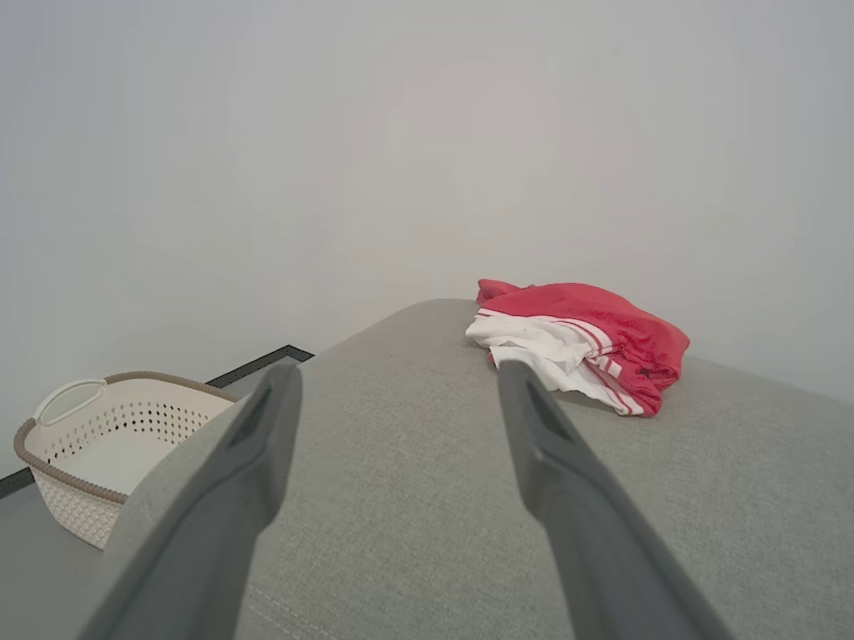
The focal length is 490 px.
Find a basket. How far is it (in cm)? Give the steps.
Location: (112, 448)
Edge pixels: (46, 502), (164, 374)
Apparent span = √((164 - 46)² + (502 - 374)²) = 174 px
True span ≈ 25.1 cm
Depth = focal length · true span / apparent span = 490 · 25.1 / 174 = 70.7 cm
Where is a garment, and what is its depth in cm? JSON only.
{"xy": [583, 341], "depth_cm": 42.3}
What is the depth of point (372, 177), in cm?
86.7
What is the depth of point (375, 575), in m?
0.28
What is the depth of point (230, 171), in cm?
86.2
